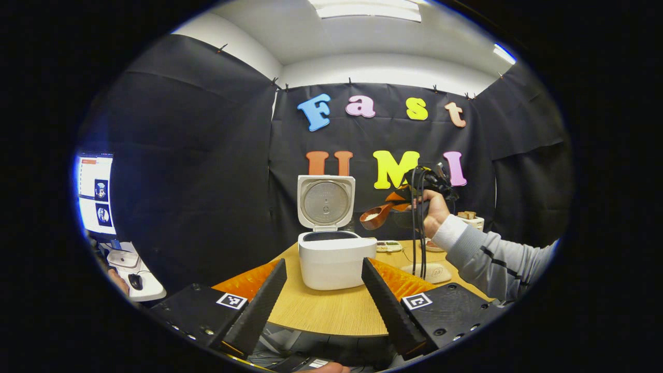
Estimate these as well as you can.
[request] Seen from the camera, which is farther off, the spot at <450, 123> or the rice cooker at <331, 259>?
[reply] The spot at <450, 123>
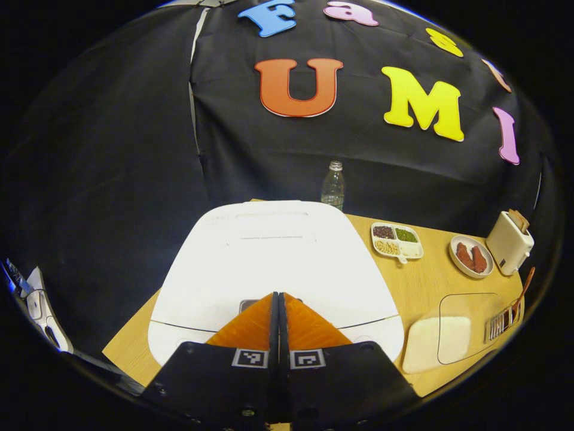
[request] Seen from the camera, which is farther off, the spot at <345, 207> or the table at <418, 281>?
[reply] The spot at <345, 207>
